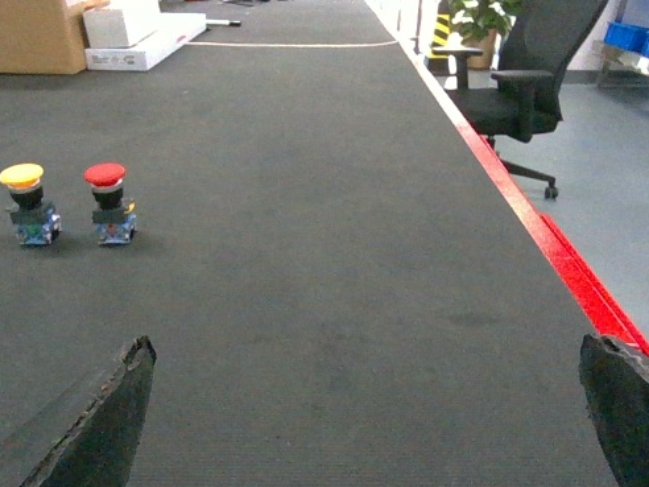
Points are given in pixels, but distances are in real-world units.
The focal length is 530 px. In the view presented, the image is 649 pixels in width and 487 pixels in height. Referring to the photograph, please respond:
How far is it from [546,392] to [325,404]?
0.526 feet

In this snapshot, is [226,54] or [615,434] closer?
[615,434]

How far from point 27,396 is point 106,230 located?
0.201 m

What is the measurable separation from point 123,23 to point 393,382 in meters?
1.043

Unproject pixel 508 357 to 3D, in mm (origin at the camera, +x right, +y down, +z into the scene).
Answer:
(143, 88, 414)

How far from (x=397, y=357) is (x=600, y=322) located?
0.185 meters

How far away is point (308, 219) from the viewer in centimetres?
60.2

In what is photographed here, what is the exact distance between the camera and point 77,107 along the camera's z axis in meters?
0.940

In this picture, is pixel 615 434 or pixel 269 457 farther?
pixel 269 457

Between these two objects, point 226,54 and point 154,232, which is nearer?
point 154,232

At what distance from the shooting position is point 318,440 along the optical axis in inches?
13.61

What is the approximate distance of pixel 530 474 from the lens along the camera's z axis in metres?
0.328

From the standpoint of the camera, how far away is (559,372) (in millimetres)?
402

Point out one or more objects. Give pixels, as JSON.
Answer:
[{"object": "chair", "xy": [524, 62]}]

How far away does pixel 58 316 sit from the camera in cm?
44.3

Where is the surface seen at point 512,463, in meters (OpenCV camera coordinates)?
(0.118, 0.139, 0.334)

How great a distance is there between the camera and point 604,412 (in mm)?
92

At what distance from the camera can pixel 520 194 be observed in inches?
26.63
